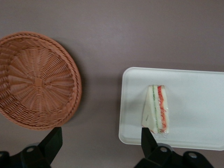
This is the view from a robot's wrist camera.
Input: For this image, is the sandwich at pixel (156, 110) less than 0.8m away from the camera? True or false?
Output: True.
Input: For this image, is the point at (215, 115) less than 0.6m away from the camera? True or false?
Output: True.
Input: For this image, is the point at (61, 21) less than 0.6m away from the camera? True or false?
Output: True.
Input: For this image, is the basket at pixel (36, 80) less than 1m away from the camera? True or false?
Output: True.
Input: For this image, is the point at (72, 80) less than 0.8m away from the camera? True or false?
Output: True.
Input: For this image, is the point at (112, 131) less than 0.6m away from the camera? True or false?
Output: True.
